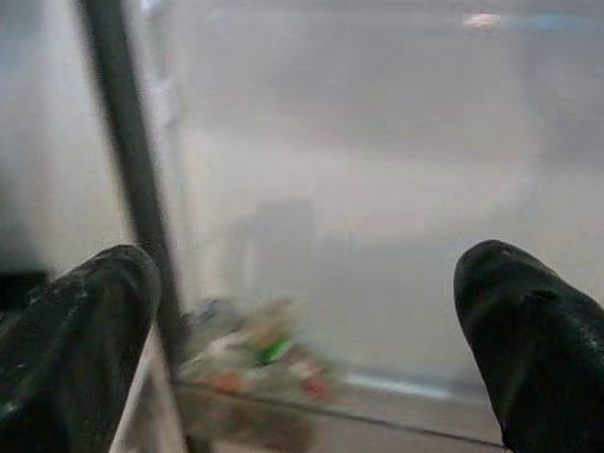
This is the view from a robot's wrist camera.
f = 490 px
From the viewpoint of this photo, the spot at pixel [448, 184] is 390 millimeters away.
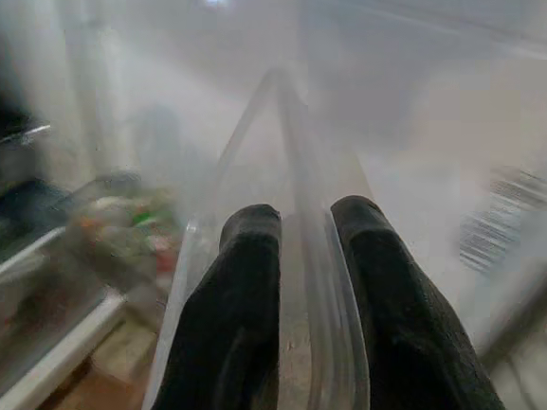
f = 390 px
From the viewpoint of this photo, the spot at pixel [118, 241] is 497 millimeters away.
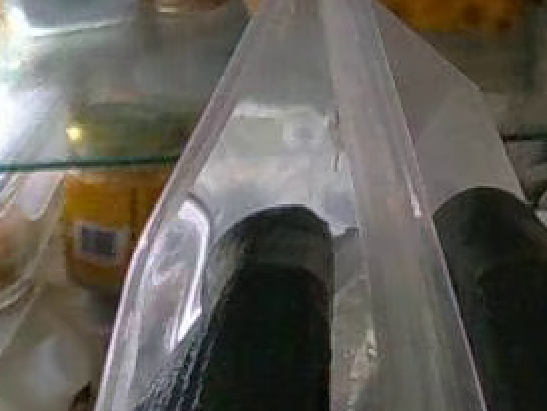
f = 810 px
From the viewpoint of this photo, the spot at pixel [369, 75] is 114 millimeters away.
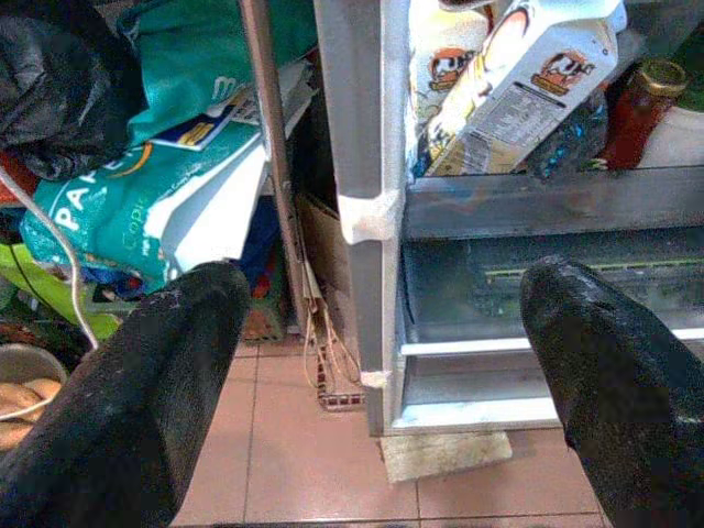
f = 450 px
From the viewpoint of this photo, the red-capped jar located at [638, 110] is 374 millimeters away.
